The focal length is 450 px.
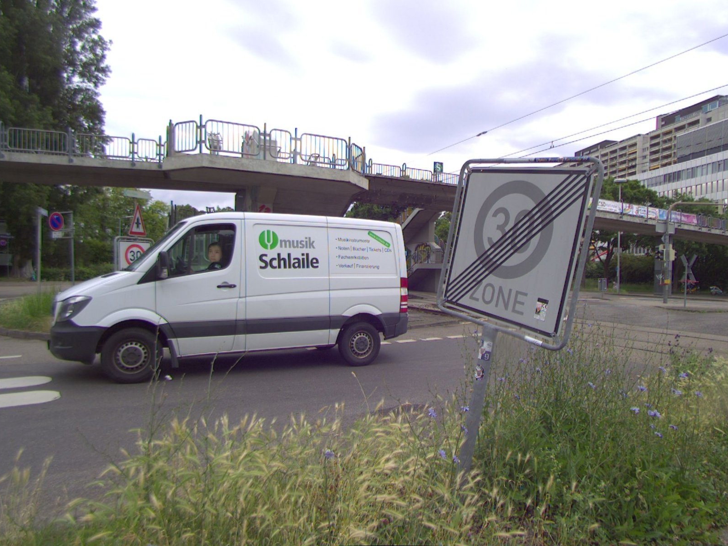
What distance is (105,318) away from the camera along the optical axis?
5851 millimetres

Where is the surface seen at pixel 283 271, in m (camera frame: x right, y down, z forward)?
(-1.20, -0.02, 6.82)

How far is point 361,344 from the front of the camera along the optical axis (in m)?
7.38

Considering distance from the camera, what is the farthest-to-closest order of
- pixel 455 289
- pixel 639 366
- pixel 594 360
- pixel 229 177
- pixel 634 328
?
1. pixel 229 177
2. pixel 634 328
3. pixel 594 360
4. pixel 639 366
5. pixel 455 289

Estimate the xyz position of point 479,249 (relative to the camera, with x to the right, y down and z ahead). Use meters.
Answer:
(0.67, -0.13, 2.55)

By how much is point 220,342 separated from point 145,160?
51.9 ft

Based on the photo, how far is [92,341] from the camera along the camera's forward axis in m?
5.82

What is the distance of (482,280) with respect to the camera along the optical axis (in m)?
2.51

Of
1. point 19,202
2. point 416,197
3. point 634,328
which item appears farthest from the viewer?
point 19,202

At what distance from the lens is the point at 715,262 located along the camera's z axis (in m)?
54.9

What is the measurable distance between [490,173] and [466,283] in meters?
0.62

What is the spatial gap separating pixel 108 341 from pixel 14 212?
4480 cm

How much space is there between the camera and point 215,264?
257 inches

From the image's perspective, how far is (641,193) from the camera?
186 ft

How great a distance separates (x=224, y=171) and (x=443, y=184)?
13893 mm

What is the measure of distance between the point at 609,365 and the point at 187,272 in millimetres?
6547

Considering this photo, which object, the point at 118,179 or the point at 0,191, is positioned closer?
the point at 118,179

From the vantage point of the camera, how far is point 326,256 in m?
7.10

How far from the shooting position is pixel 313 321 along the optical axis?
7016 millimetres

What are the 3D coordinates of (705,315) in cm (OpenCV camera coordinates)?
(1218, 144, 1525)

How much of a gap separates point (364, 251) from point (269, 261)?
160cm

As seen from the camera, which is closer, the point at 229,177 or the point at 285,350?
the point at 285,350

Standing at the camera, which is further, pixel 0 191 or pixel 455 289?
pixel 0 191
